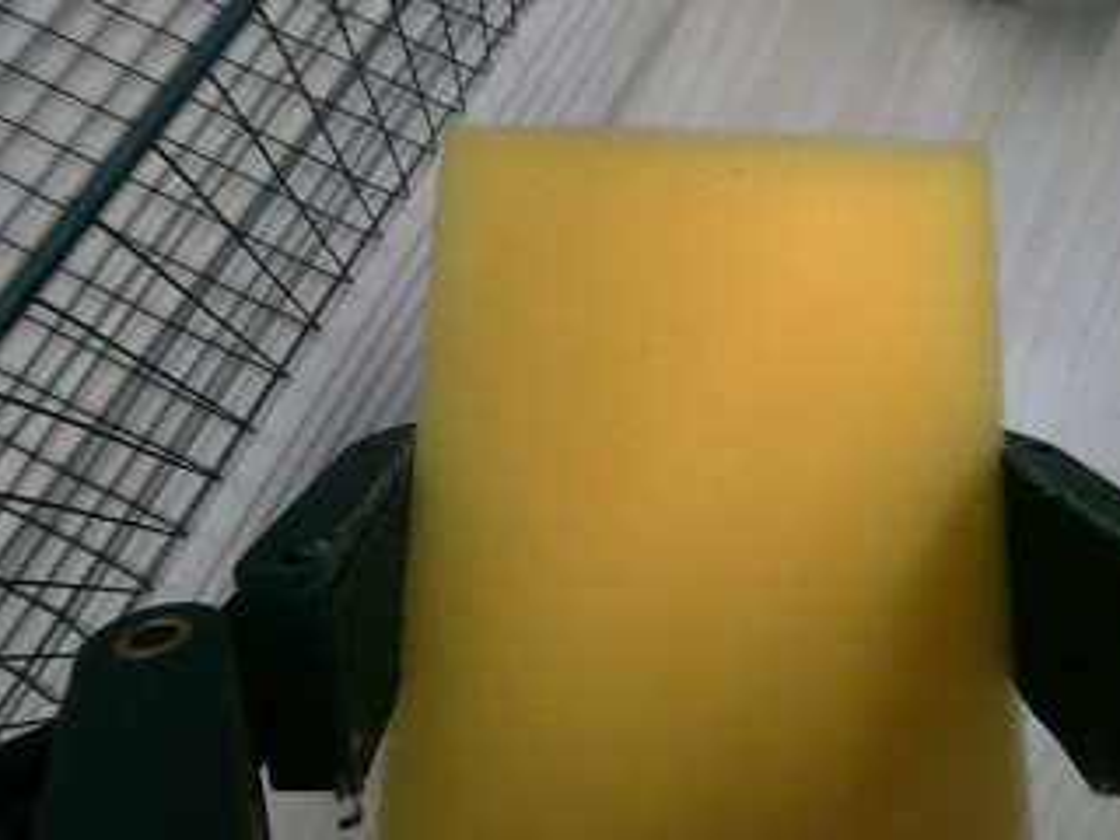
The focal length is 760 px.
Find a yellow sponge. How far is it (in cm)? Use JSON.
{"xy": [705, 631], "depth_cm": 7.9}
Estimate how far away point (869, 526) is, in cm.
8.2
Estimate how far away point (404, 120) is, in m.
0.191
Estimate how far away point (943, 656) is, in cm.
8.1
